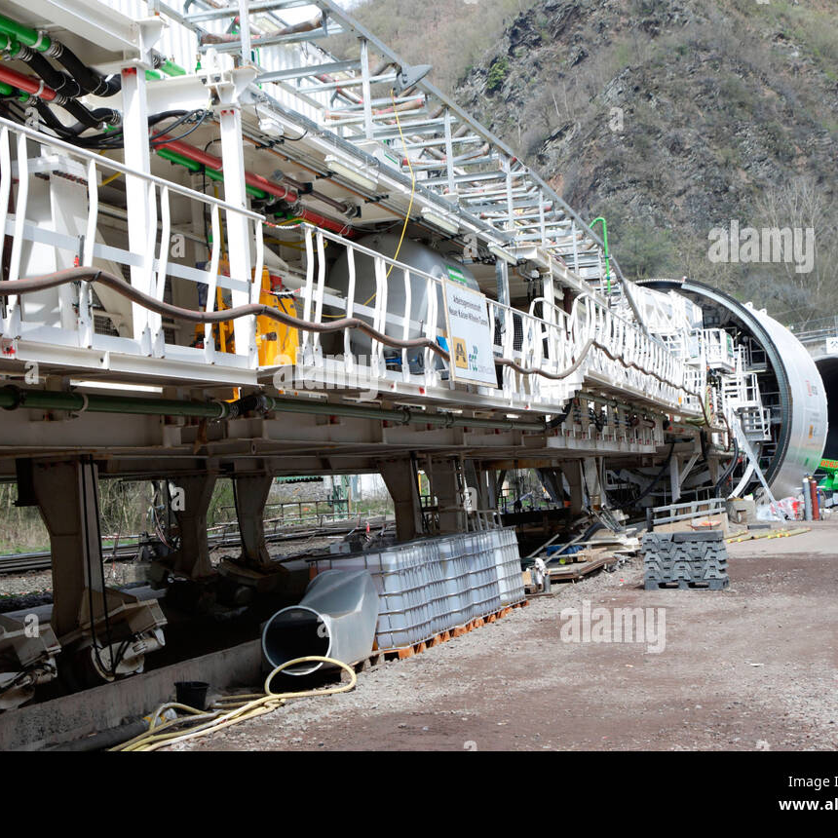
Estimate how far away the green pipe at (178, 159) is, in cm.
902.3
